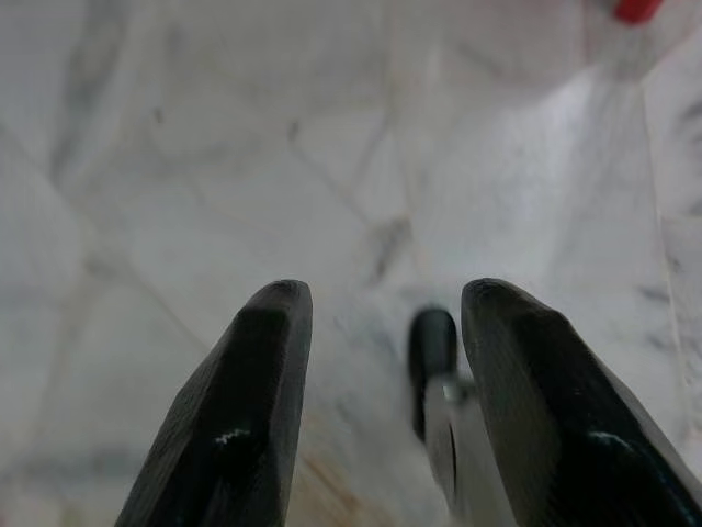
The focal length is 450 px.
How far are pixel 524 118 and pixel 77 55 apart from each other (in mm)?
817

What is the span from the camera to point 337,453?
64.4 centimetres

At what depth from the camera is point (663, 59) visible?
0.684 m

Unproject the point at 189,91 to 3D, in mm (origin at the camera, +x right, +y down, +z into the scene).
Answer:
(-303, -312, 816)

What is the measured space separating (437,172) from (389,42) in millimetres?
241

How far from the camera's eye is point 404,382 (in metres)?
0.648

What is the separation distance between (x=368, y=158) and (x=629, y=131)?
0.399 meters

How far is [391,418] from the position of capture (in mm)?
644

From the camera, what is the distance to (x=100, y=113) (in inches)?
32.38

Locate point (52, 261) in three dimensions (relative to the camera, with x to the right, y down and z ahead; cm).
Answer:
(-54.2, 0.1, 79.6)

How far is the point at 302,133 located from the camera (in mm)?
738

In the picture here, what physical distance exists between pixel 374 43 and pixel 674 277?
1.918 ft

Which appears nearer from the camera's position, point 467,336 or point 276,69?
point 467,336

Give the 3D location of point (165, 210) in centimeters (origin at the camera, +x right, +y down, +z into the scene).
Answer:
(-33.5, -9.1, 78.9)

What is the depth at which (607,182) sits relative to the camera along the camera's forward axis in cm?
66.4

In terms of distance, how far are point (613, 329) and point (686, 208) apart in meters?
0.211

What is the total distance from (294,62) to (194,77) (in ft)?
0.635

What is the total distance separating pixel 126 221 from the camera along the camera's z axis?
0.794 metres

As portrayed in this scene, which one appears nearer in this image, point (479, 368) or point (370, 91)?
point (479, 368)

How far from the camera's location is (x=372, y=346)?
0.657 m

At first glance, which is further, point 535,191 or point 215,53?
point 215,53

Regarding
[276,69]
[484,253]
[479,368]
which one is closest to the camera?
[479,368]

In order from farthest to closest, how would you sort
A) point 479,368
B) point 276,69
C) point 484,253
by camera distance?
point 276,69
point 484,253
point 479,368
